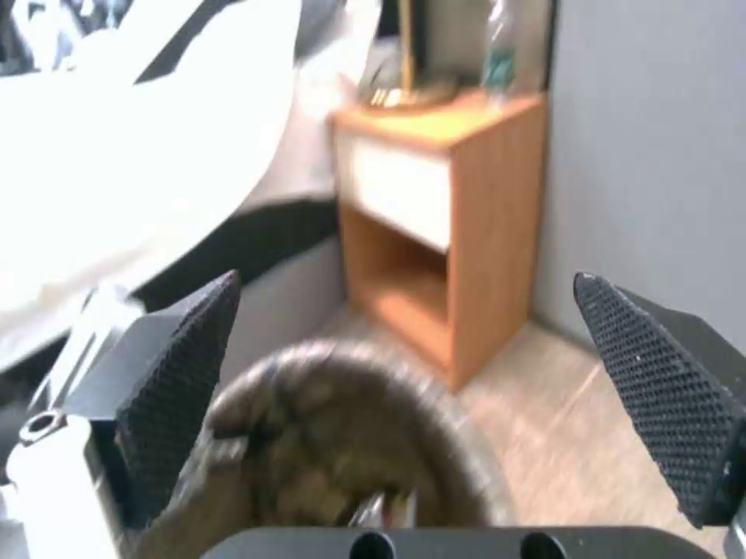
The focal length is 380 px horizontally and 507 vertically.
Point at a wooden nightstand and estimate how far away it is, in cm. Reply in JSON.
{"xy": [441, 185], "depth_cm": 64.0}
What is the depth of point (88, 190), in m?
0.601
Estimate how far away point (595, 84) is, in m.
0.707
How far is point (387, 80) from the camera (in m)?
0.924
